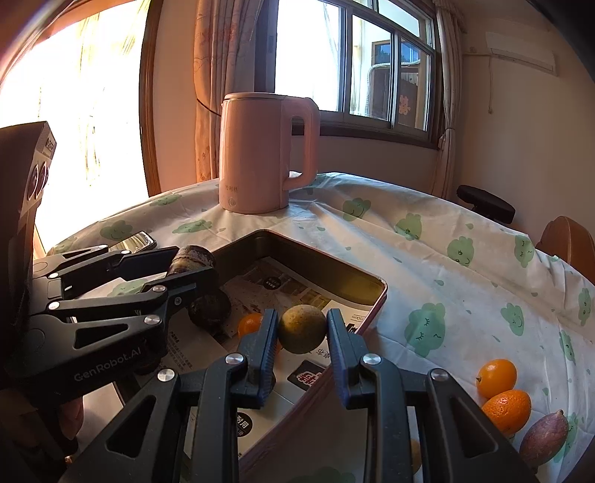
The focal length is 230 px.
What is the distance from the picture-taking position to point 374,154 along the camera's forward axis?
1433 millimetres

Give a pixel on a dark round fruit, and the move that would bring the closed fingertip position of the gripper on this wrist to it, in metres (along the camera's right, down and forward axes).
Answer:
(210, 308), offset (-0.075, 0.007, 0.045)

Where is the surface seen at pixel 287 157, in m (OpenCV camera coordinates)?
(-0.022, -0.174, 0.376)

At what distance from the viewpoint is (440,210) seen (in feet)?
1.035

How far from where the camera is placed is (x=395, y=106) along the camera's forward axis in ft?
4.505

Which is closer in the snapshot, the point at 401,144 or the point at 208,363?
the point at 208,363

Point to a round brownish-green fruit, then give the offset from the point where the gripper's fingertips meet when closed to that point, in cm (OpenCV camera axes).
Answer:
(302,329), offset (0.0, -0.1, -2.3)

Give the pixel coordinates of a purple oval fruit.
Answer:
(543, 438)

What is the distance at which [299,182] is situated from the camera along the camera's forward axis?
0.383 meters

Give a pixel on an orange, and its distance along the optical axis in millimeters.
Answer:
[250,323], 160 millimeters

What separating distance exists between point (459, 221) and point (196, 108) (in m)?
1.009

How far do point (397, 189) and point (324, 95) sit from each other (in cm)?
116.6

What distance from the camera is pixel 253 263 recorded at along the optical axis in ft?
0.845

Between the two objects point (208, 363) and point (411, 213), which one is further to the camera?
point (411, 213)

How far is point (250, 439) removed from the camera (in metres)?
0.107

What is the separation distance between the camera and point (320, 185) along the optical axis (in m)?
0.425

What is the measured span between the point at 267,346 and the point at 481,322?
0.782ft

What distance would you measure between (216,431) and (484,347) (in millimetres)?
239

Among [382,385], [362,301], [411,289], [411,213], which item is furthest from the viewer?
[411,213]

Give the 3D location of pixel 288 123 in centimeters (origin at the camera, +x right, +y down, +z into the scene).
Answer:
(-1.9, -22.2, 33.7)

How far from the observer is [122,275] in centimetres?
12.2
